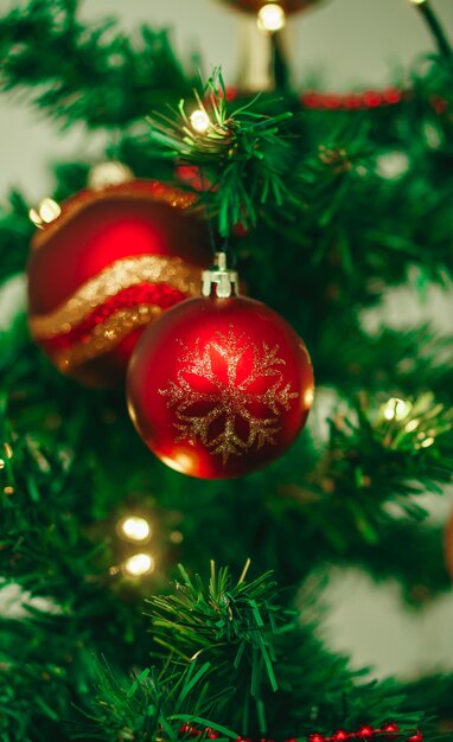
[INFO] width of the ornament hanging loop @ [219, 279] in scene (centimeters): 1.2
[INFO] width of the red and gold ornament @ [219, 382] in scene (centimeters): 5.8
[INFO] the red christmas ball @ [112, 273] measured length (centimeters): 7.6
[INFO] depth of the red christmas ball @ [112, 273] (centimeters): 36.5
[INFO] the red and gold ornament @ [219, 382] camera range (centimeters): 32.1
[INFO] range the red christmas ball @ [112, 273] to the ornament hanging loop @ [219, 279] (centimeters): 4.8
